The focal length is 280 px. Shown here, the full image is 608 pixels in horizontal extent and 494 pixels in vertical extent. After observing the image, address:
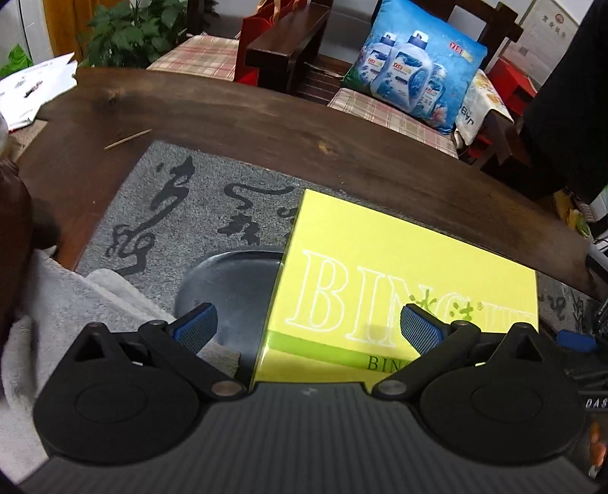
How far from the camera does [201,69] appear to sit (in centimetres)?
78.6

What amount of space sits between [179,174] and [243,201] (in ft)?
0.243

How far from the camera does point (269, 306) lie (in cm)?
20.0

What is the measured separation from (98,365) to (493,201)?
0.450m

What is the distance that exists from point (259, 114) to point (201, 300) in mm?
233

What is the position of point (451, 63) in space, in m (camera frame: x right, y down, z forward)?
(0.455, -0.559, 0.695)

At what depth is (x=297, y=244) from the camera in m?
0.214

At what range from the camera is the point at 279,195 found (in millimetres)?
270

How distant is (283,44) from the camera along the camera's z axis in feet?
1.688

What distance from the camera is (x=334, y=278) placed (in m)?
0.209

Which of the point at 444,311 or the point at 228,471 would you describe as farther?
the point at 444,311

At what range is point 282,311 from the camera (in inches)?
7.48

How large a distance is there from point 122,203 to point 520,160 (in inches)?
30.92

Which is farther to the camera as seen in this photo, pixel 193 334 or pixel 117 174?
pixel 117 174

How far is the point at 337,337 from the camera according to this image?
0.191m

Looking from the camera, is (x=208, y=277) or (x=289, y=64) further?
(x=289, y=64)

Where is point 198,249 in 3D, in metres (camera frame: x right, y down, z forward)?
(-0.094, 0.010, 0.228)
